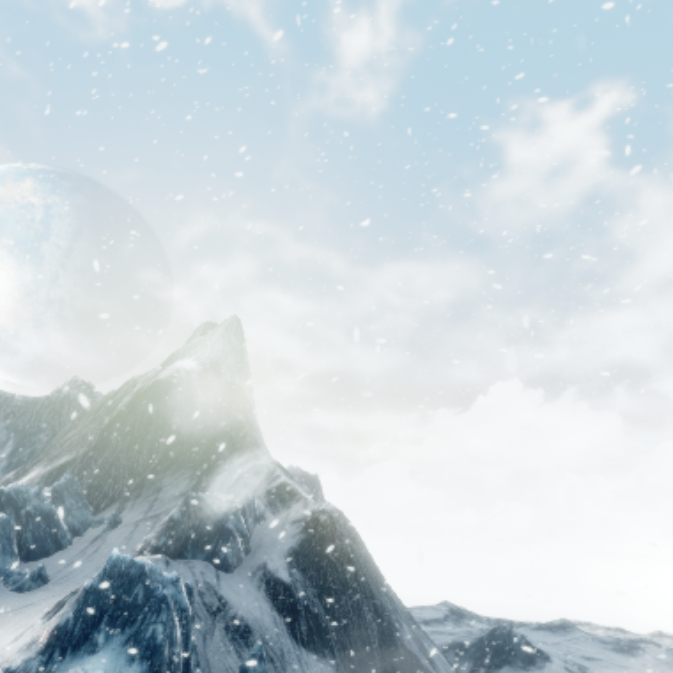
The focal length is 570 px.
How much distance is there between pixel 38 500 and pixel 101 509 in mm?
5252

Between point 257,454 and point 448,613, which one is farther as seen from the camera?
point 448,613

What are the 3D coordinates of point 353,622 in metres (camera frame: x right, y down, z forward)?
(0.97, 17.20, 31.67)

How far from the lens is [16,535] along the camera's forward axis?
119ft

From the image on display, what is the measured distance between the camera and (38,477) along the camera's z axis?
145ft

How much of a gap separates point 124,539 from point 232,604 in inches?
499

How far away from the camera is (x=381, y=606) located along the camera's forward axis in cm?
3412

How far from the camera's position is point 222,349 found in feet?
209

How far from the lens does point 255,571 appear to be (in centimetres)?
3241

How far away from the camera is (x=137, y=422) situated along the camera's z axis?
50.6m

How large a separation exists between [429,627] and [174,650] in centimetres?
4495

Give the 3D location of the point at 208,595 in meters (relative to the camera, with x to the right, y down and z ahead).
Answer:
(-7.04, 14.30, 29.07)

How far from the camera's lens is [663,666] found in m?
45.4

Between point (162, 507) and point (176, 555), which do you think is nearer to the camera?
point (176, 555)

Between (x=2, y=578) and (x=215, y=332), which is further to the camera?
(x=215, y=332)

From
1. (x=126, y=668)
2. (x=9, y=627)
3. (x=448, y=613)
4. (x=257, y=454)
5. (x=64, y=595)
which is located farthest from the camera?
(x=448, y=613)

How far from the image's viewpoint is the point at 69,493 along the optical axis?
137 ft

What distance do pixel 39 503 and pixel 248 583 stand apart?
1751 cm

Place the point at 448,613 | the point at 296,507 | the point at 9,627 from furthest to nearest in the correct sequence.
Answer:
the point at 448,613, the point at 296,507, the point at 9,627

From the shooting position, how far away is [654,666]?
46072 millimetres

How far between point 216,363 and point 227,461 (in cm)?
1661

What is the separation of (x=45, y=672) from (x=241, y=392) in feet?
119

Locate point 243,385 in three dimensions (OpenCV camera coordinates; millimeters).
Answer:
(-10340, 5906, 62124)
